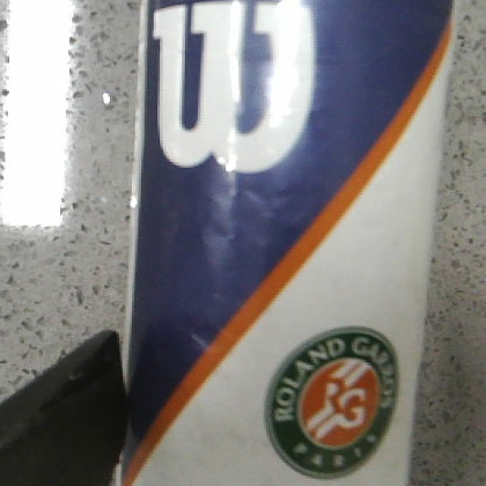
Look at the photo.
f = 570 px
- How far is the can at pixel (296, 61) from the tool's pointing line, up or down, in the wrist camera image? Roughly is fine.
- up 6 cm
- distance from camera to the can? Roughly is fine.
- 10 cm
